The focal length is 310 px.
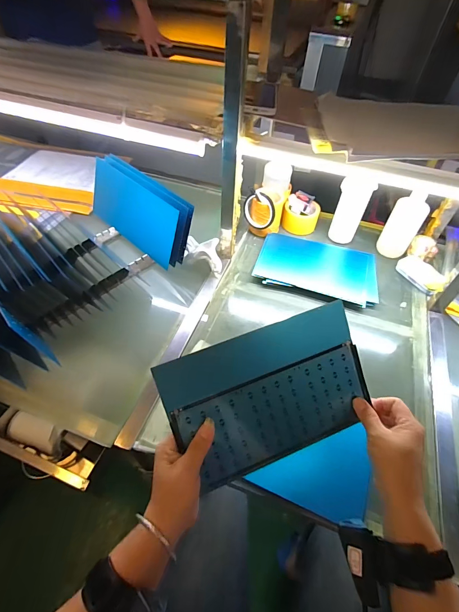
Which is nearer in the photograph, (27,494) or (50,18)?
(27,494)

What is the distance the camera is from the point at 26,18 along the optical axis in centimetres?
150.6

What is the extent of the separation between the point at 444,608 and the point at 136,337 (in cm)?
59.1

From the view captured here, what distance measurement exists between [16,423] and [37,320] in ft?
0.641

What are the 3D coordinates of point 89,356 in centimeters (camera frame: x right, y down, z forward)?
(-28.1, 10.2, 62.9)

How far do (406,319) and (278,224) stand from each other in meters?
0.397

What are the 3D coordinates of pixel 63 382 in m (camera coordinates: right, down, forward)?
(-0.318, 0.147, 0.600)

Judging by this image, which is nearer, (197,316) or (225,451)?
(225,451)

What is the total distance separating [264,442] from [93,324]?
42.3cm

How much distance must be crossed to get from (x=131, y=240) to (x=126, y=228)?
0.032m

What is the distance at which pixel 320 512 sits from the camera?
0.484 m

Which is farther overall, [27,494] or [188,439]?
[27,494]

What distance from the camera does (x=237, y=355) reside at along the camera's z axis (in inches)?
15.16

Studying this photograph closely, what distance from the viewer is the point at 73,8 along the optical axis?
1.501 m

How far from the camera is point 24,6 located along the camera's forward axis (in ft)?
4.836

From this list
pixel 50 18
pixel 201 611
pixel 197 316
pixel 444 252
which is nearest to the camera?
pixel 201 611

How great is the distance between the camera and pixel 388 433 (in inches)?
14.72

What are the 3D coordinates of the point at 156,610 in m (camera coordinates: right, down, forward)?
(-0.064, 0.269, 0.278)

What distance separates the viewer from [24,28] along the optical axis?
5.013ft

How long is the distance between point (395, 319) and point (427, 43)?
83.00 inches

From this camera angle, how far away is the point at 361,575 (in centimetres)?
33.1

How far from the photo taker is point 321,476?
0.504 metres

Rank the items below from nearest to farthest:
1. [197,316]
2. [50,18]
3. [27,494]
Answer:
1. [197,316]
2. [27,494]
3. [50,18]
